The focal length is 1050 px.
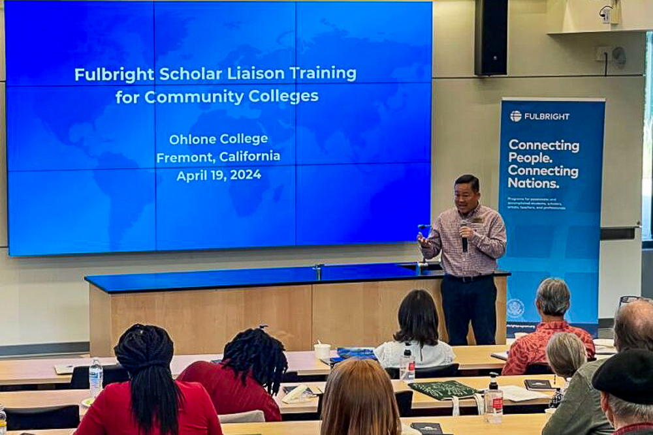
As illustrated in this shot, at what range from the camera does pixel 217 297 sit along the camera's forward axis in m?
7.84

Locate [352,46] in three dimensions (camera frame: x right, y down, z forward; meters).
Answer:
(0.24, -1.60, 9.83)

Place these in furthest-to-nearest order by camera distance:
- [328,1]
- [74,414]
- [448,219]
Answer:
[328,1]
[448,219]
[74,414]

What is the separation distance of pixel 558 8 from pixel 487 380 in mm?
5752

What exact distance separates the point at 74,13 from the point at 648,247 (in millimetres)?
6651

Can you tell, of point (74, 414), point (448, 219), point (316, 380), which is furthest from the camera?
point (448, 219)

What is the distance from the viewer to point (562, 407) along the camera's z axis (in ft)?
13.3

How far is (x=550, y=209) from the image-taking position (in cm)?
1032

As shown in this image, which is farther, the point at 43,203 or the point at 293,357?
the point at 43,203

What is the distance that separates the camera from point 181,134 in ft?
31.2

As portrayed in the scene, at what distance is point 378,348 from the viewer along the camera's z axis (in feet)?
19.9

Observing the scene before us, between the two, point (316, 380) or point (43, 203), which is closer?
point (316, 380)

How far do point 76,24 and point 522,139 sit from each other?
4294 mm

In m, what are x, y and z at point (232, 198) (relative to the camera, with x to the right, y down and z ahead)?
(-0.87, -0.17, 9.66)

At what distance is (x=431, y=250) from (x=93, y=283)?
261 cm

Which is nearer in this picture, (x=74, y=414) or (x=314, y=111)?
(x=74, y=414)

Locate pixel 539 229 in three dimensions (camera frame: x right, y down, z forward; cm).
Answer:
(209, 12, 1034)

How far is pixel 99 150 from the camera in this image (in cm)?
932

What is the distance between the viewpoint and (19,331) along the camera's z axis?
9.44 m

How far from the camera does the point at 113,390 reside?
3844mm

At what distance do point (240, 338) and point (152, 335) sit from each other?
86cm

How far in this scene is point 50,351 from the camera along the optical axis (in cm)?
957

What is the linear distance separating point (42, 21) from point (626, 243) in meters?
6.18
